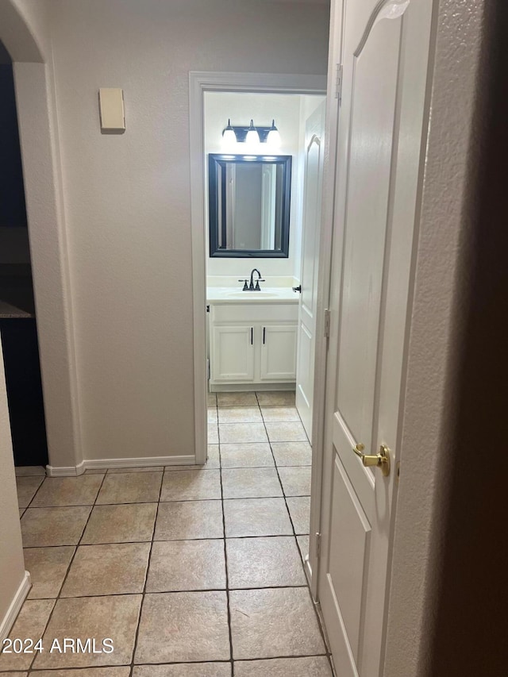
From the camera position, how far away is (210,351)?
410 cm

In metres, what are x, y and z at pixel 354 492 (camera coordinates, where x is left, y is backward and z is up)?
(-0.28, -1.41, -0.43)

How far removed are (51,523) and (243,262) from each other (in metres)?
2.75

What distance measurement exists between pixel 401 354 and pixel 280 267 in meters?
3.56

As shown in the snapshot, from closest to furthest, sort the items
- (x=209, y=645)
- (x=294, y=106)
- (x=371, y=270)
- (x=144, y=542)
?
(x=371, y=270) → (x=209, y=645) → (x=144, y=542) → (x=294, y=106)

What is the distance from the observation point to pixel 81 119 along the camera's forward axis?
2.56m

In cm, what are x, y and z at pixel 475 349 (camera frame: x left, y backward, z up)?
(-31, -70, -2)

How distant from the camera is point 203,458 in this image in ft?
10.1

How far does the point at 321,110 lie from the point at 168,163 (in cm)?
99

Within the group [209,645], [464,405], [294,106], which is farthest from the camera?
[294,106]

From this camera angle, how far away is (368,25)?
1255mm

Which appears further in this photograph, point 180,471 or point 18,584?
point 180,471

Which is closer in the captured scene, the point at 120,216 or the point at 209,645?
the point at 209,645

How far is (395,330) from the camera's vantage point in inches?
42.2

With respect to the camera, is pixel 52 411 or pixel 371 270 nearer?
pixel 371 270

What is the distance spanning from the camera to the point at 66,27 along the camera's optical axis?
247 cm

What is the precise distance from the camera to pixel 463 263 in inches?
27.0

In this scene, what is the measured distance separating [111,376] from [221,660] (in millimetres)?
1649

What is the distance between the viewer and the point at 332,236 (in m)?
1.68

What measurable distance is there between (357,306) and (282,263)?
320 centimetres

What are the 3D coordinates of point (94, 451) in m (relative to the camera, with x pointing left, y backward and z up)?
(0.95, -2.99, -0.67)

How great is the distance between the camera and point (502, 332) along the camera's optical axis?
2.30 ft

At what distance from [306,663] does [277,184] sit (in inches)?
142
